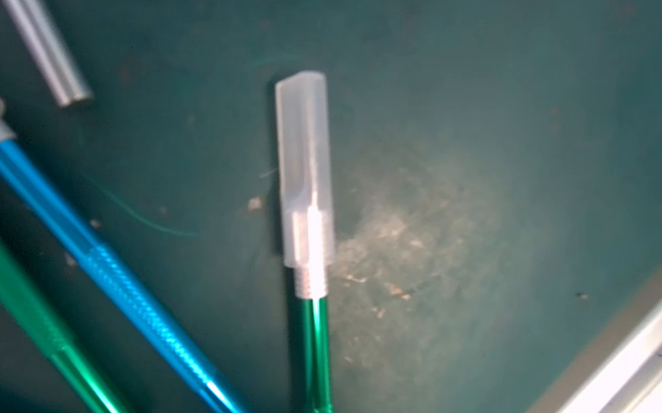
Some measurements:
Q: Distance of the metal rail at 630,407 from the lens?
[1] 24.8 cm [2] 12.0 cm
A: 2
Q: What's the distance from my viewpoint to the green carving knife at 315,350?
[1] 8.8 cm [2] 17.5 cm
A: 1
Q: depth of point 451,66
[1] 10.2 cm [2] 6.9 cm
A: 1
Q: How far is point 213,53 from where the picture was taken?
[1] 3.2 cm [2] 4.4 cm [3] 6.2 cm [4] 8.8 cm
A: 4
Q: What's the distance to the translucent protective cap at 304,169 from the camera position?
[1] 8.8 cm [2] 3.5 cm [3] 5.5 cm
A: 1
